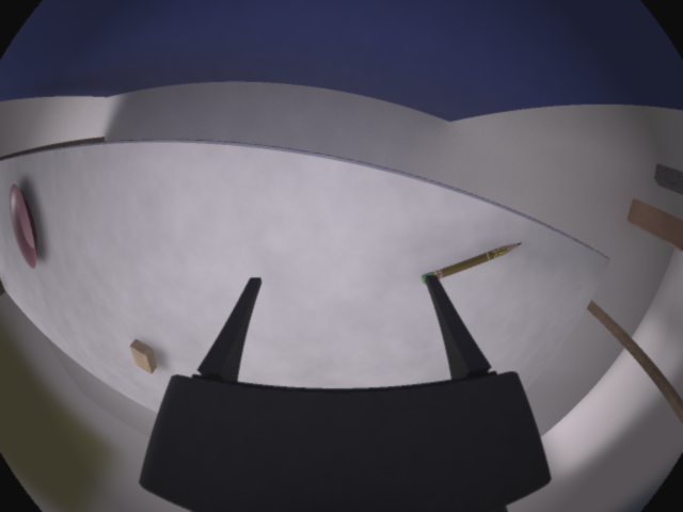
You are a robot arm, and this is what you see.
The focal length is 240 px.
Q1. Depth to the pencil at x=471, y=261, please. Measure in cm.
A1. The camera is 17.6 centimetres from the pencil at x=471, y=261.

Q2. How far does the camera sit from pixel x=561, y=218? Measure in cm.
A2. The camera is 92.4 centimetres from pixel x=561, y=218.

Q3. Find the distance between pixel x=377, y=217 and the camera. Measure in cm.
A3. Roughly 17.0 centimetres.

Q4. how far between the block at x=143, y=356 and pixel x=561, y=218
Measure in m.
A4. Straight line: 1.635 metres.

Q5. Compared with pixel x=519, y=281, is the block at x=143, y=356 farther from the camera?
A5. yes

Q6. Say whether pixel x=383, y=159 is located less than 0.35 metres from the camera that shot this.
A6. no

